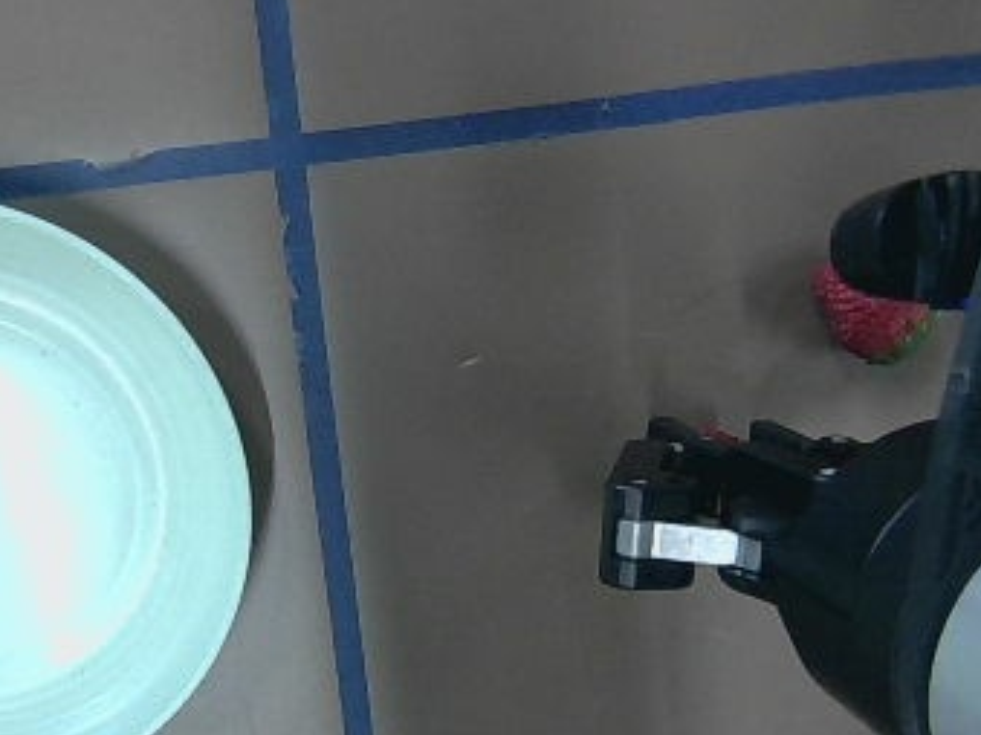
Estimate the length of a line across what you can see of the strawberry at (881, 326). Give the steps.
Real size: about 3.4 cm
Endpoints: (816, 299), (920, 343)
Size in pixels = sqrt((920 - 816)^2 + (343 - 299)^2) = 113 px
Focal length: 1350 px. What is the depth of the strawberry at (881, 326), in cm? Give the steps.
Distance = focal length * real size / size in pixels = 1350 * 3.4 / 113 = 40.6 cm
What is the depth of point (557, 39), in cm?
41.6
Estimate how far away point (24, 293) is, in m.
0.418
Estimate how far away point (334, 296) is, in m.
0.433
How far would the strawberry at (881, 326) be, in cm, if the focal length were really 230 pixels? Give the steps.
Distance = focal length * real size / size in pixels = 230 * 3.4 / 113 = 6.9 cm
